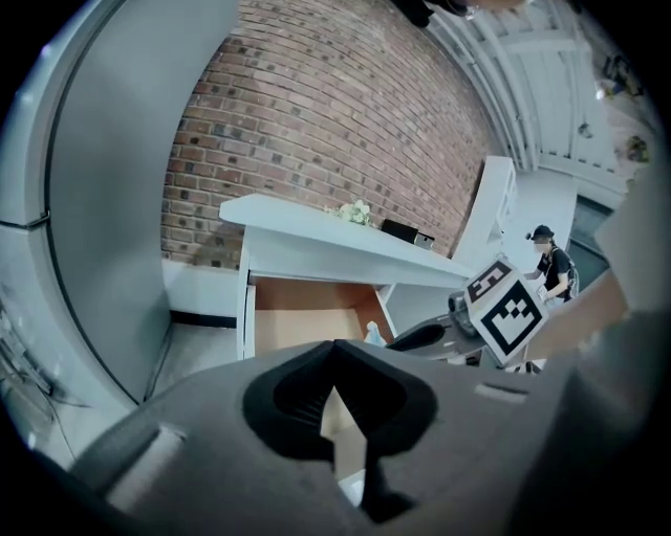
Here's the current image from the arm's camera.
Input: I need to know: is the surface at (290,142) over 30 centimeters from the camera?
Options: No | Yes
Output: Yes
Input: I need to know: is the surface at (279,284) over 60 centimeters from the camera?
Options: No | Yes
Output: No
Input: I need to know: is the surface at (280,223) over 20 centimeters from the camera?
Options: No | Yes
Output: No
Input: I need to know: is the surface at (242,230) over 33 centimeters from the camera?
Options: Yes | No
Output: Yes
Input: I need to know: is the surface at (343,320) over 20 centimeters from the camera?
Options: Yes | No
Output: Yes
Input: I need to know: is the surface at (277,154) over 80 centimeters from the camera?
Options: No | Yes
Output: No
